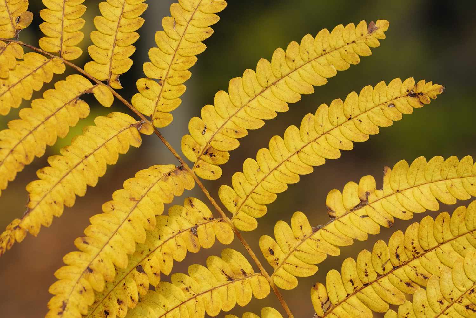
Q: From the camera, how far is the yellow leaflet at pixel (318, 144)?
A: Somewhere near 21.6 centimeters.
